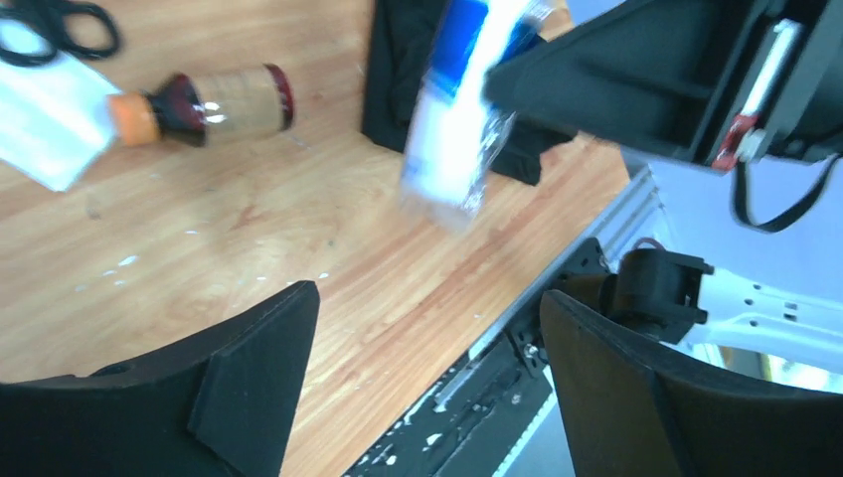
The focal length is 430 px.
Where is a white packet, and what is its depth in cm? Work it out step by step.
Location: (57, 128)
Endpoints: (60, 53), (60, 191)
Span in the image = 191 − 53 = 138 px
Real span ≈ 7.8 cm
Distance = focal length × real span ÷ span in the image = 430 × 7.8 ÷ 138 = 24.3 cm
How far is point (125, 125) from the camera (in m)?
0.23
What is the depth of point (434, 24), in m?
0.38
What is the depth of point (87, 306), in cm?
24.0
